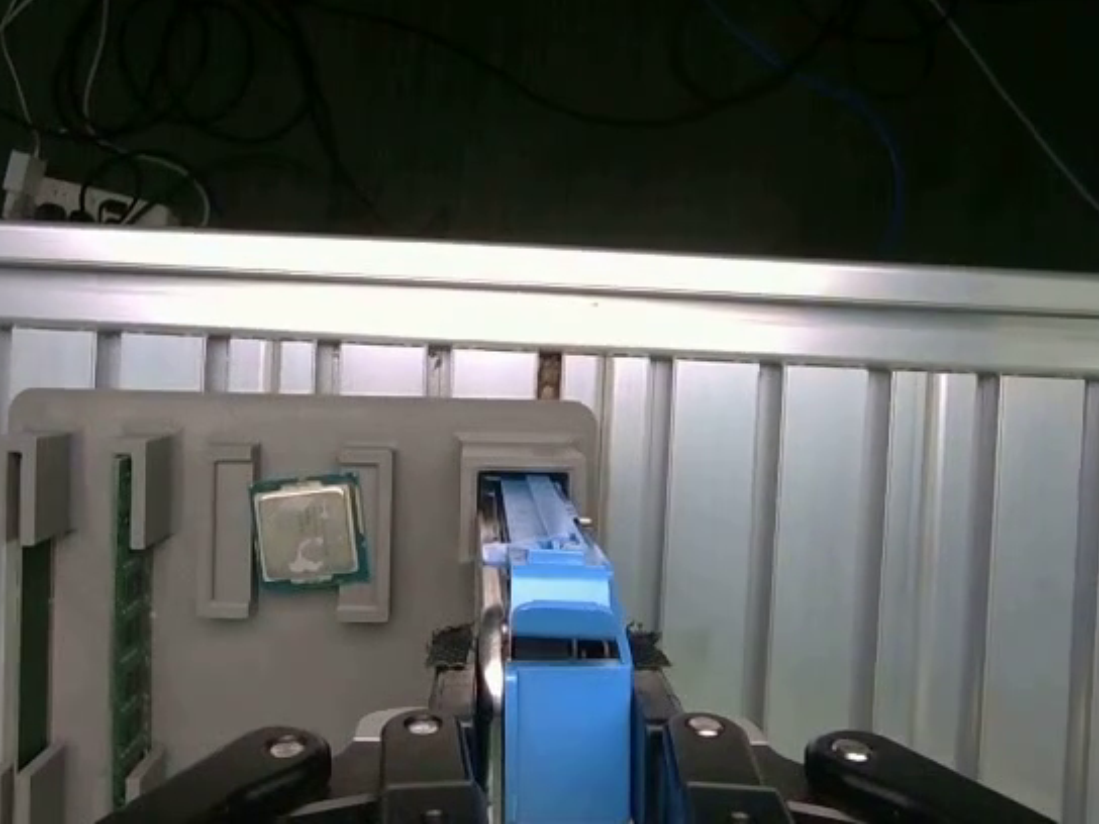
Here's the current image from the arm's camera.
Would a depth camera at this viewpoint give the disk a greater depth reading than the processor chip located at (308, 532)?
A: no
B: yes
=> A: no
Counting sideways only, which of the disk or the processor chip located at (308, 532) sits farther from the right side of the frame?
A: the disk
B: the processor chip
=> B: the processor chip
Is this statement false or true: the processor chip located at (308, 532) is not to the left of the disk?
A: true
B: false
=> B: false
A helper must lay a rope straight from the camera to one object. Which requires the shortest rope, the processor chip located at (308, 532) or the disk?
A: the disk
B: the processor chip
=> A: the disk
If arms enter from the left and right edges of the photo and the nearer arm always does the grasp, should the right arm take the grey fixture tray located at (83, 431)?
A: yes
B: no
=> B: no
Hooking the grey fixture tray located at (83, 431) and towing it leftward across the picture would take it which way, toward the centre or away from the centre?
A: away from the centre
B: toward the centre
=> A: away from the centre
